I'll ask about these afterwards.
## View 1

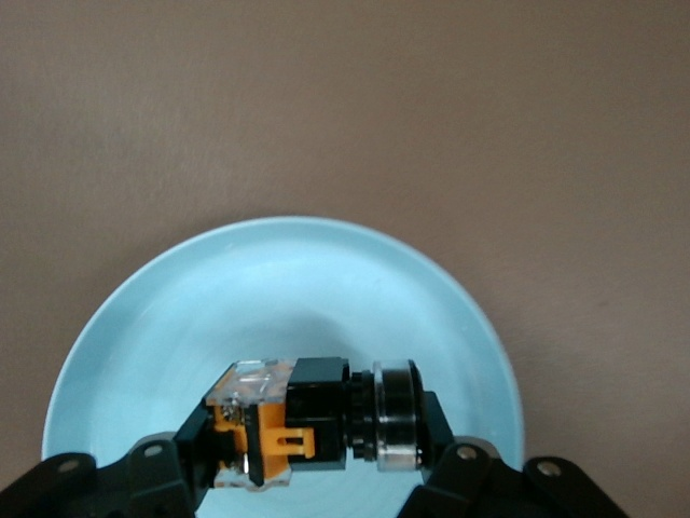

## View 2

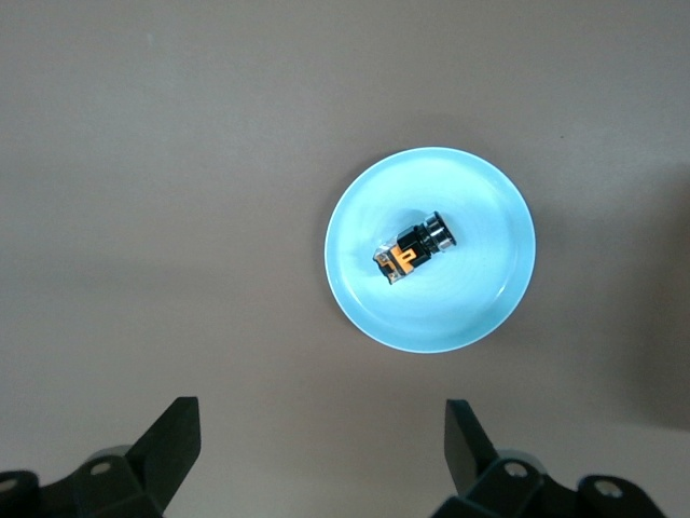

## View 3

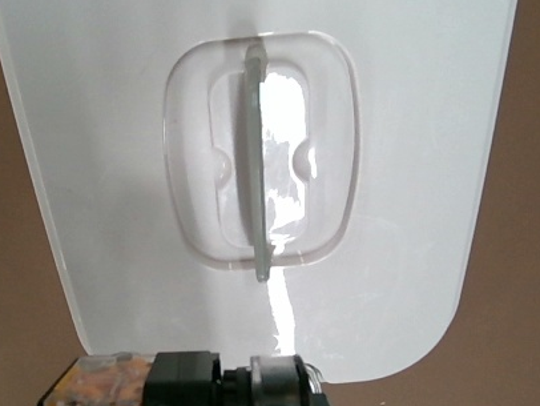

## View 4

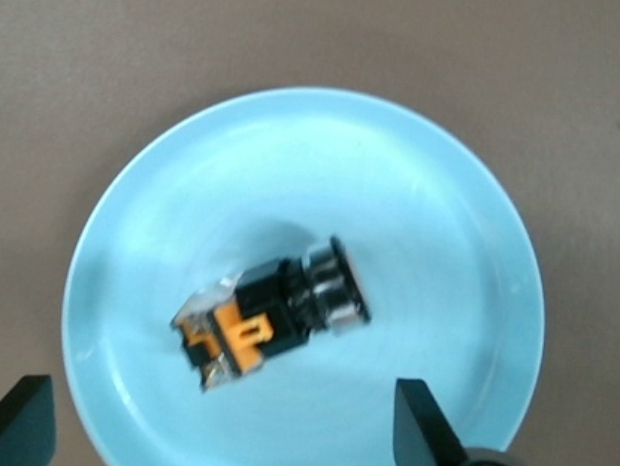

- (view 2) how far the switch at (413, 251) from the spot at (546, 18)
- 224 mm.
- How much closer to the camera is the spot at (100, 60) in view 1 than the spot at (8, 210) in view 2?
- 227 mm.
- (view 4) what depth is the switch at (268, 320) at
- 207 mm.
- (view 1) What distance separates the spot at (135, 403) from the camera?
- 170 mm.
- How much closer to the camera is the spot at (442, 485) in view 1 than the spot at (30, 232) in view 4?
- 137 mm.
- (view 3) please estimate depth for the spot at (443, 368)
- 553 mm.
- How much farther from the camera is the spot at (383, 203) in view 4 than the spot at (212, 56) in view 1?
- 62 mm.
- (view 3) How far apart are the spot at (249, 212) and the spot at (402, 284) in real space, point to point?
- 103 mm.
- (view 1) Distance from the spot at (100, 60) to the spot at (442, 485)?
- 198 mm.
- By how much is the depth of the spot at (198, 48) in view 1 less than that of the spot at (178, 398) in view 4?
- 68 mm.
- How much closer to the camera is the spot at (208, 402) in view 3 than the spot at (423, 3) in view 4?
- 113 mm.
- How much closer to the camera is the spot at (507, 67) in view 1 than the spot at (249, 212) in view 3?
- 87 mm.
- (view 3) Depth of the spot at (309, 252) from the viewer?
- 294 mm.
